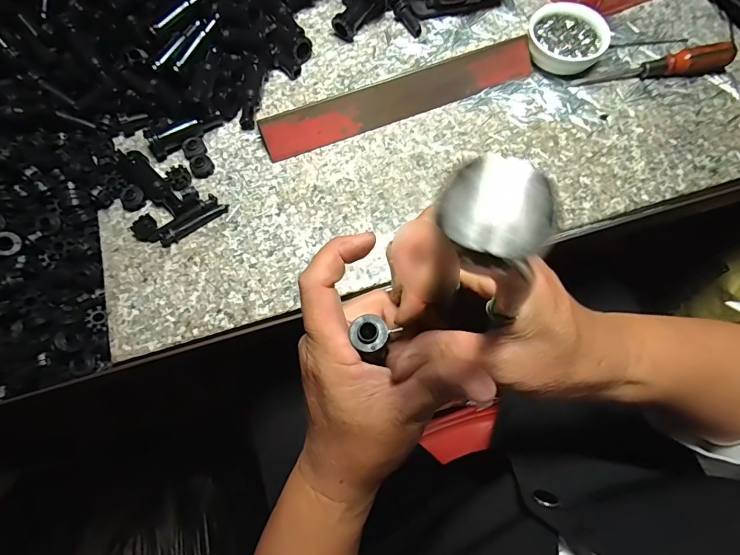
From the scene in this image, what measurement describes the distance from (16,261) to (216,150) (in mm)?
174

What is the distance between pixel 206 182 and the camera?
364mm

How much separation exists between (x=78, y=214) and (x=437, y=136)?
0.312 m

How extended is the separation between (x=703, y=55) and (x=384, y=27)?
11.85 inches

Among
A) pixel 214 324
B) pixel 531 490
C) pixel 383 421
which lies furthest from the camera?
pixel 214 324

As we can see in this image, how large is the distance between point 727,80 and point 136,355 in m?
0.579

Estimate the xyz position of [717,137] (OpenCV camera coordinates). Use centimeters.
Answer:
(31.4, -12.6, 37.7)

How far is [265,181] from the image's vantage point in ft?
1.192

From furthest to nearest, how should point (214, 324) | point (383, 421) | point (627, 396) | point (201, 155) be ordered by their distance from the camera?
point (201, 155) → point (214, 324) → point (627, 396) → point (383, 421)

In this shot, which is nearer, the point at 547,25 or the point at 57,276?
the point at 57,276

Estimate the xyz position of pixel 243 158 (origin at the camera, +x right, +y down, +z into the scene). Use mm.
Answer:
(-113, -107, 374)

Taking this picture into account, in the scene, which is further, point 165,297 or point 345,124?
point 345,124

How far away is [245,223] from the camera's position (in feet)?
1.146

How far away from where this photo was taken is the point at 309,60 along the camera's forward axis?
414 mm

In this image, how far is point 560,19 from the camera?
16.16 inches

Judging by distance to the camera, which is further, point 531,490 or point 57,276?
point 57,276

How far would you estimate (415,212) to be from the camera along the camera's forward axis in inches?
13.87

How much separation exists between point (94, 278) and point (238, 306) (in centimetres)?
11.8

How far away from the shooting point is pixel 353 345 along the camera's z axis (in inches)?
7.77

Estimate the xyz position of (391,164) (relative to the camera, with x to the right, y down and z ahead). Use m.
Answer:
(0.019, -0.100, 0.370)

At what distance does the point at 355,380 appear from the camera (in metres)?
0.195

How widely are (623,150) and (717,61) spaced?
131 millimetres

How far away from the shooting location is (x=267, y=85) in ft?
1.327
